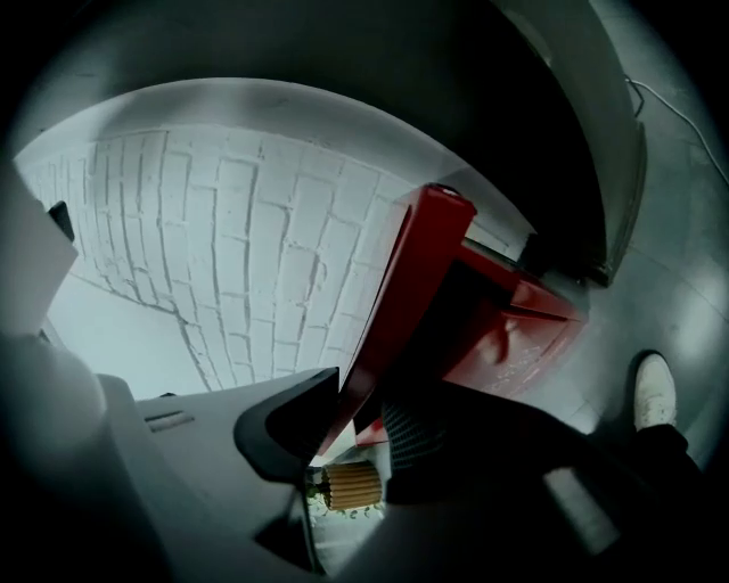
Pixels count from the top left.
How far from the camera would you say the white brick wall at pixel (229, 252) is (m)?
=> It's 0.259 metres away.
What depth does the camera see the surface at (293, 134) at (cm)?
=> 19.0 centimetres.
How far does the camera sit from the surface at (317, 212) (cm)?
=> About 26.3 centimetres from the camera.
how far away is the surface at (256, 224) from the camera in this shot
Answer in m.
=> 0.249 metres.
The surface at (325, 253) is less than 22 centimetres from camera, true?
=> no
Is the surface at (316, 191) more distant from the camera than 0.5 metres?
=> no
